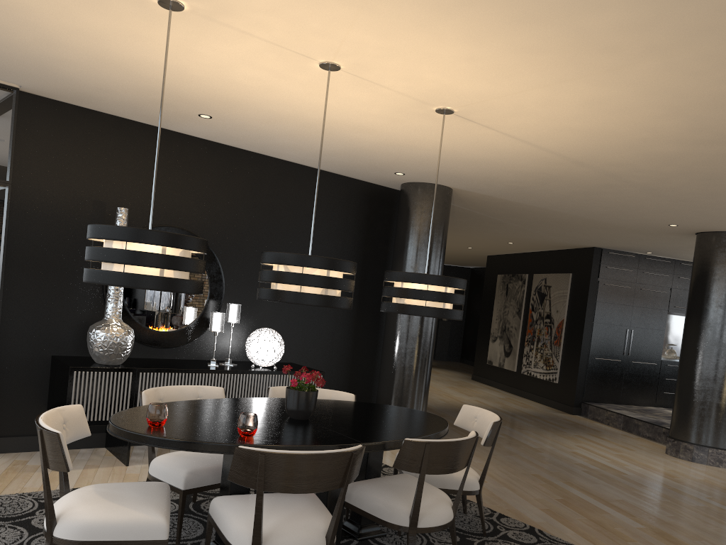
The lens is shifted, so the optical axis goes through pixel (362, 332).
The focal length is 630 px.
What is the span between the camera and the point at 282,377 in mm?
5592

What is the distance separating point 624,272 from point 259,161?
683cm

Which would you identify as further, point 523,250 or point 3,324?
point 523,250

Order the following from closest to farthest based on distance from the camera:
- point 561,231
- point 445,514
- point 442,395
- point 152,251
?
1. point 152,251
2. point 445,514
3. point 561,231
4. point 442,395

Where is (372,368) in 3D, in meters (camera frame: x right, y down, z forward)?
(0.11, 0.40, 7.01)

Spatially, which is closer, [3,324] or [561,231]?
[3,324]

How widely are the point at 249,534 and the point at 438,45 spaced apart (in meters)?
2.45

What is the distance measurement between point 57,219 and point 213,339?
165cm

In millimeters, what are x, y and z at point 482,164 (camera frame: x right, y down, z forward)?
(1018, -1433, 5335)

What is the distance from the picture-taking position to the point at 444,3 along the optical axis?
260cm

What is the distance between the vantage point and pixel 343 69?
11.4ft

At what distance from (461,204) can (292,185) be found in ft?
7.57

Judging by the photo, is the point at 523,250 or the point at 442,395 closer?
the point at 442,395

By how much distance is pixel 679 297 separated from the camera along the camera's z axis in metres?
10.5

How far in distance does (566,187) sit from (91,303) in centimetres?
435

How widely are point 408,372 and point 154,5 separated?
4.31 m

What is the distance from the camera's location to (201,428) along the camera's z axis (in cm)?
305

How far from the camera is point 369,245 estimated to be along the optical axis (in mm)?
6798

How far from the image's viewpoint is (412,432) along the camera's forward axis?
3.52 m

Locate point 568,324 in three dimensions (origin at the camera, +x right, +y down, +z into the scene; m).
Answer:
(3.45, -0.13, 10.53)

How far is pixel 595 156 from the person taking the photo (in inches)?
185

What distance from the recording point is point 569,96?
3.50 metres

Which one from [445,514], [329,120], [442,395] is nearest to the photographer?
[445,514]
